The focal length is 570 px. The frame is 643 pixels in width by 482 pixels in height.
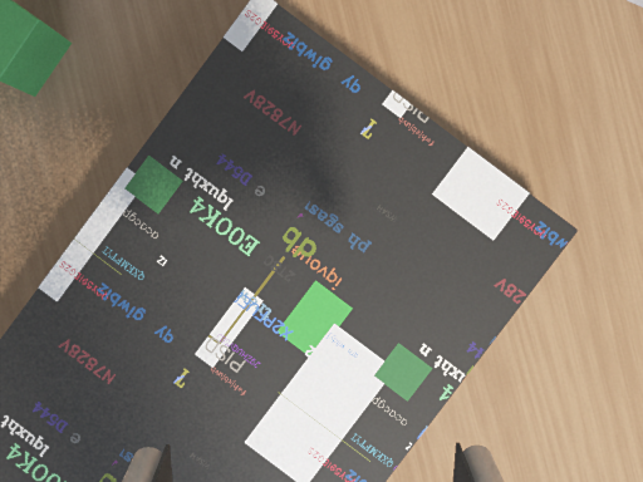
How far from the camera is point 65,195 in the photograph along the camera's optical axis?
241 millimetres

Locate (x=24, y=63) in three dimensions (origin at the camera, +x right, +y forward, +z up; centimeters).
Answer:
(-11.5, 22.0, 6.9)

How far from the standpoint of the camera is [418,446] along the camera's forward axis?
0.791 ft

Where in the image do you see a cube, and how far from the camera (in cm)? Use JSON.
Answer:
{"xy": [27, 49], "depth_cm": 21.7}

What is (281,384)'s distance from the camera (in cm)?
21.0

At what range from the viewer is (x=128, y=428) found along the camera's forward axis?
0.21 m

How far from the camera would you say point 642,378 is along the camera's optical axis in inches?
9.42

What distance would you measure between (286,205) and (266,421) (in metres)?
0.08

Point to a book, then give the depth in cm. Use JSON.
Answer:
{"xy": [271, 281], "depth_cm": 21.0}

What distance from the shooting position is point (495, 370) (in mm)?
240

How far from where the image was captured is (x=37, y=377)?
0.21 metres

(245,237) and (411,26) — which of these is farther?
(411,26)

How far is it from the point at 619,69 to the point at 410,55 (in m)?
0.09

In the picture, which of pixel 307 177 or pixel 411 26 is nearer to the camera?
pixel 307 177

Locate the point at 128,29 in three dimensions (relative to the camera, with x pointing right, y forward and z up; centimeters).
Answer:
(-8.1, 23.9, 8.9)

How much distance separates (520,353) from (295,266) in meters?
0.10

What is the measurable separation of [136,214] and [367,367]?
0.10 meters

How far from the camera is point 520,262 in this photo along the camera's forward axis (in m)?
0.21
